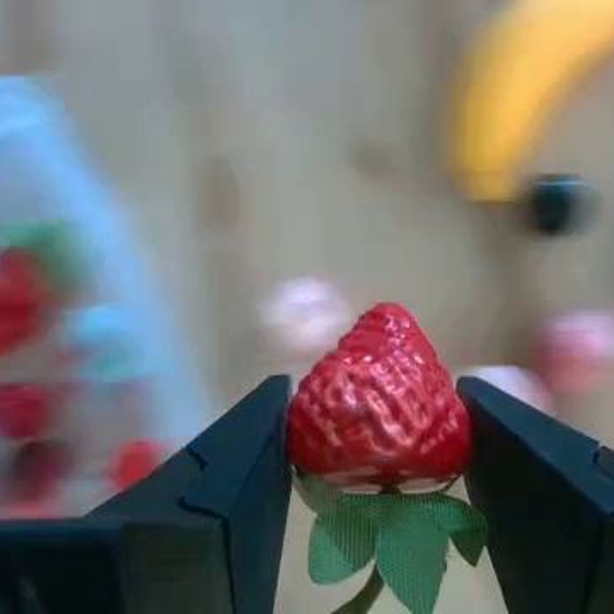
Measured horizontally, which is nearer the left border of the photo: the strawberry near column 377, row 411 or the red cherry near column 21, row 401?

The red cherry

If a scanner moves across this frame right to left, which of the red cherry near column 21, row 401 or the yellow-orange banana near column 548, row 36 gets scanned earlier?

The yellow-orange banana

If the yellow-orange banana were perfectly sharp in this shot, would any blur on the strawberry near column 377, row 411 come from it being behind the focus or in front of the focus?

In front of the focus

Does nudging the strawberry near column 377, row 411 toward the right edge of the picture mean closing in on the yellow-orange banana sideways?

Yes

